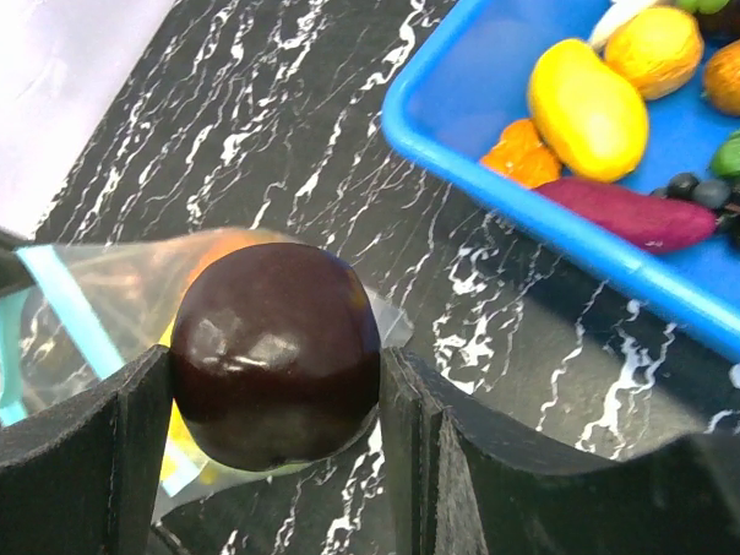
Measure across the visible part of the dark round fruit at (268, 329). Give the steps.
Real size ≈ 5.9 cm
Edge pixels: (253, 247), (294, 462)
Size in pixels = √((294 − 253)² + (462 − 247)²) = 219 px
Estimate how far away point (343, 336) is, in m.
0.14
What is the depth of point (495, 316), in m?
0.40
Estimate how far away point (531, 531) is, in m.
0.06
